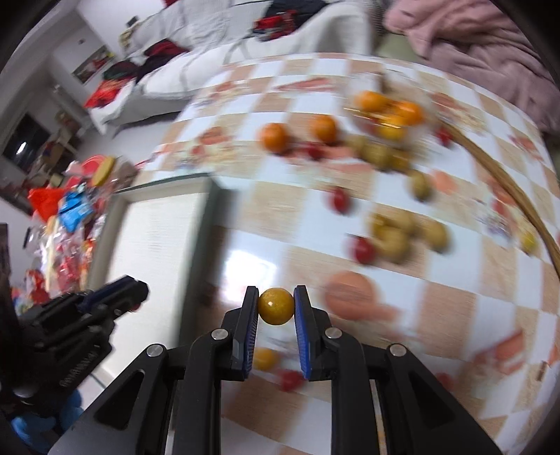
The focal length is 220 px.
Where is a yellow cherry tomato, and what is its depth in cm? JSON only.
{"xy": [275, 305], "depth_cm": 11.0}
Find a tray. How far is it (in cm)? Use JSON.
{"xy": [158, 231], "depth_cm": 25.5}
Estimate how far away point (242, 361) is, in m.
0.063
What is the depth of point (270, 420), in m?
0.145
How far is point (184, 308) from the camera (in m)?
0.177
